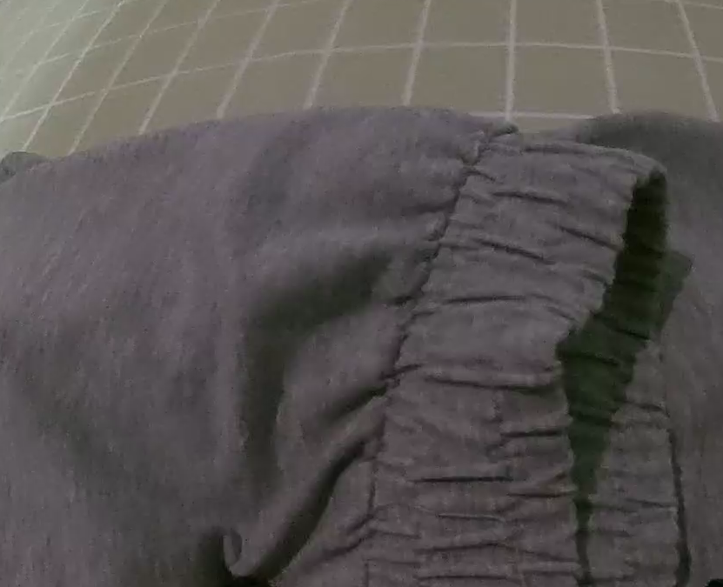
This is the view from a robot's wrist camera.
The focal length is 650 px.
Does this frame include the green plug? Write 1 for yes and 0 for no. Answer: 0
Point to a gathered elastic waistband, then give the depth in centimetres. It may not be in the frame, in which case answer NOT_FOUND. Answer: 511,410, 11 cm
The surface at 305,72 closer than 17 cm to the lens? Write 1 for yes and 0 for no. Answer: 0
